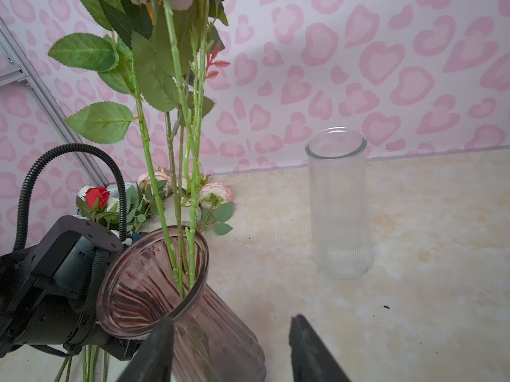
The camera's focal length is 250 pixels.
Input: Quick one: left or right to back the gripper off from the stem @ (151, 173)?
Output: right
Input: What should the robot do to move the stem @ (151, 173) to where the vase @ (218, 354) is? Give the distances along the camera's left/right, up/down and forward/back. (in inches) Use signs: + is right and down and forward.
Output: 2.4, 6.1, -0.1
